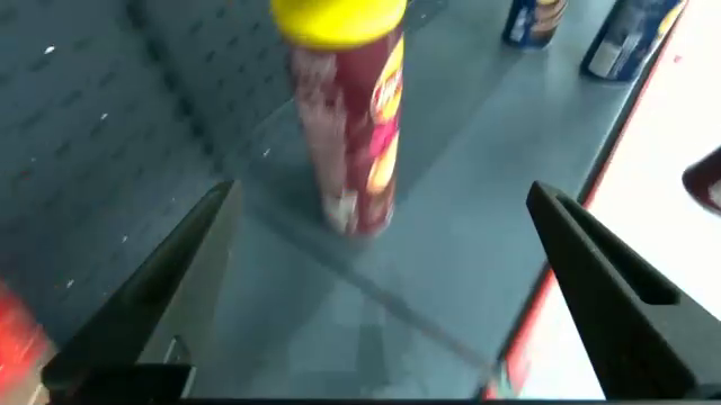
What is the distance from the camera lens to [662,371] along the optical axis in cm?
7.2

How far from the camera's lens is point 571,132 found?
411 millimetres

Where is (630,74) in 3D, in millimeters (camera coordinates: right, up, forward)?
(323, 163, 442)

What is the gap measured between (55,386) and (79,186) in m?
0.254

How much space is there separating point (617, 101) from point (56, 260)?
57.3 cm

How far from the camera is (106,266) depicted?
0.308 m

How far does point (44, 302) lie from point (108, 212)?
79 millimetres

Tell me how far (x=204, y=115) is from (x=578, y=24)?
53.6cm

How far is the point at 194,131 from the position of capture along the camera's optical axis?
319 mm

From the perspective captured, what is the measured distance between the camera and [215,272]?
0.102 m

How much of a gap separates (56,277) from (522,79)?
0.520m

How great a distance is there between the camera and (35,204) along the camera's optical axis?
246mm

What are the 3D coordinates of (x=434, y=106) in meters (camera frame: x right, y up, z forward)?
(0.090, 0.127, 0.449)

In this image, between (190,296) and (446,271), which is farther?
(446,271)

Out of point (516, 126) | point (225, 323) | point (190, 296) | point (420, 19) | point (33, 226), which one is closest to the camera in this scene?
point (190, 296)

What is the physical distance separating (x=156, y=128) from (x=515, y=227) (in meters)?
0.317

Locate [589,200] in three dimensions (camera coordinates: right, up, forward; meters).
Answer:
(0.222, 0.010, 0.359)

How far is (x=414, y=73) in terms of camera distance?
1.606ft

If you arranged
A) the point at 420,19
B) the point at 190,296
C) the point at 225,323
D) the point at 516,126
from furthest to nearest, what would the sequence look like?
the point at 420,19
the point at 516,126
the point at 225,323
the point at 190,296

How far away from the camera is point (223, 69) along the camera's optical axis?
12.32 inches

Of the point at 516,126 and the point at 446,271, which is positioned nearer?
the point at 446,271

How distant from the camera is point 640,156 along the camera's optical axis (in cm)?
40.2

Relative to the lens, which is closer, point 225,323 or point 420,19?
point 225,323
